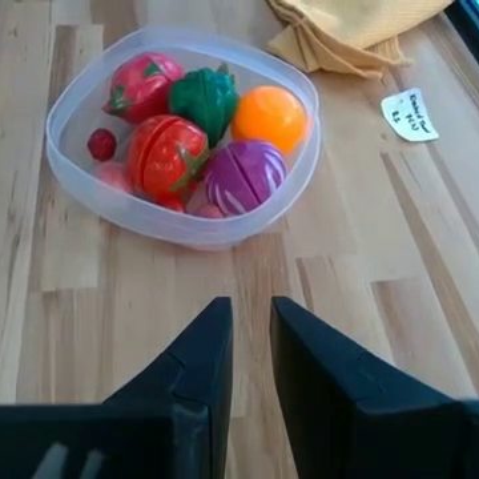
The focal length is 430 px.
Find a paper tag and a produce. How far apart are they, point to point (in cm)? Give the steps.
Paper tag: at (403, 108), depth ~ 38.6 cm
Produce: at (147, 73), depth ~ 30.7 cm
Gap across the image ~ 21.8 cm
Depth gap = 38.6 - 30.7 = 7.9 cm
Distance = sqrt(gap across the image**2 + depth gap**2) = sqrt(21.8**2 + 7.9**2) = 23.2 cm
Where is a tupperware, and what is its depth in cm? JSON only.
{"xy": [182, 48], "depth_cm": 34.9}
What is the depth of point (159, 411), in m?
0.035
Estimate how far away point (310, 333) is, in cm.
8.3
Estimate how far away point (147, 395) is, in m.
0.060
